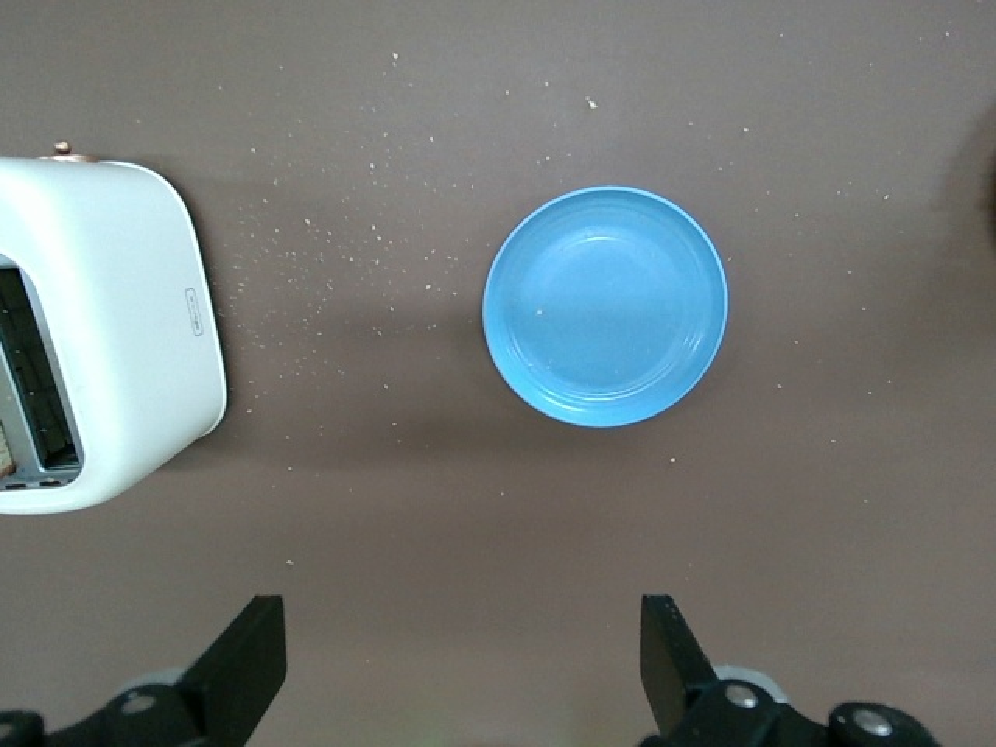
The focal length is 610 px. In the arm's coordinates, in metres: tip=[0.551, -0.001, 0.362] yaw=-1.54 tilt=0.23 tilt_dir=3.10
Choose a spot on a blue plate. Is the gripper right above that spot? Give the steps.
Blue plate: at (607, 284)
Where the gripper would land: (497, 320)
Gap right in the picture ≈ 0.092 m
Gap up in the picture ≈ 0.027 m
Picture right, in the arm's axes = (cos(yaw), sin(yaw)) = (cos(-1.54), sin(-1.54)) = (0.031, -1.000)
Picture up, in the arm's axes = (-sin(yaw), cos(yaw)) = (1.000, 0.031)
Move = gap right · picture right + gap up · picture up = 0.092 · (0.031, -1.000) + 0.027 · (1.000, 0.031) = (0.030, -0.091) m
Goal = tip + move = (0.551, -0.001) + (0.030, -0.091) = (0.581, -0.092) m
Distance to move = √(0.030² + (-0.091)²) = 0.096 m
Lined up (within 0.02 m)? 0.096 ≥ 0.02, so no
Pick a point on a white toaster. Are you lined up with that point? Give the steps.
White toaster: at (112, 374)
Where the gripper would land: (497, 320)
Gap right in the picture ≈ -0.238 m
Gap up in the picture ≈ 0.001 m
Picture right, in the arm's axes = (cos(yaw), sin(yaw)) = (cos(-1.54), sin(-1.54)) = (0.031, -1.000)
Picture up, in the arm's axes = (-sin(yaw), cos(yaw)) = (1.000, 0.031)
Move = gap right · picture right + gap up · picture up = -0.238 · (0.031, -1.000) + 0.001 · (1.000, 0.031) = (-0.006, 0.238) m
Goal = tip + move = (0.551, -0.001) + (-0.006, 0.238) = (0.545, 0.237) m
Distance to move = √((-0.006)² + 0.238²) = 0.238 m
Lined up (within 0.02 m)? 0.238 ≥ 0.02, so no
